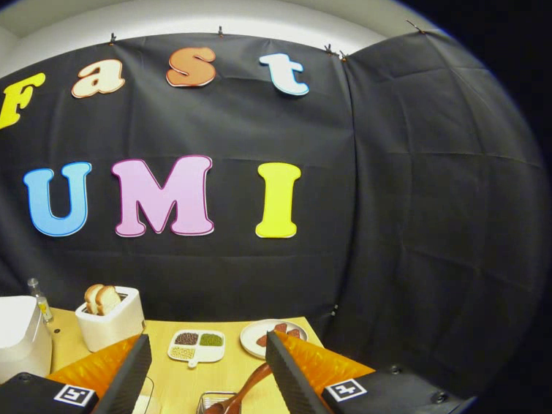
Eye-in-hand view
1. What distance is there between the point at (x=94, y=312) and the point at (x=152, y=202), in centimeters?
45.3cm.
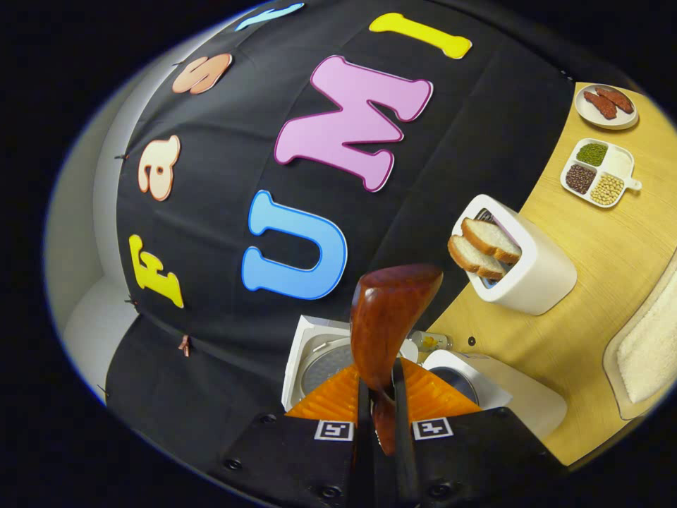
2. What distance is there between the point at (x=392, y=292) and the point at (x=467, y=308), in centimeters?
57.2cm.
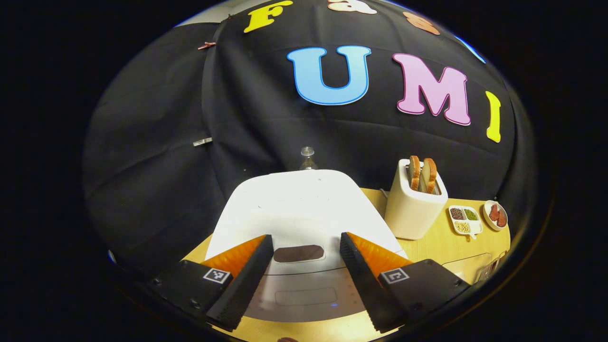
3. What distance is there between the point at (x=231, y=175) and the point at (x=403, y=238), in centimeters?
85.7cm.
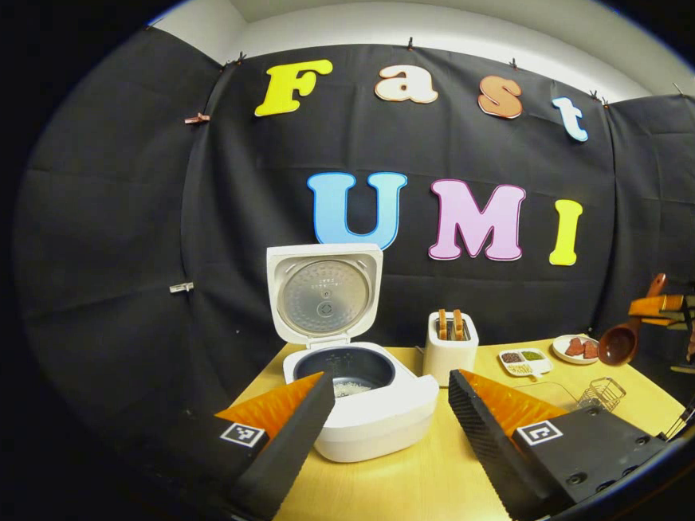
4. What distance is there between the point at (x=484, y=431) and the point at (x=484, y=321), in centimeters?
87.7cm.
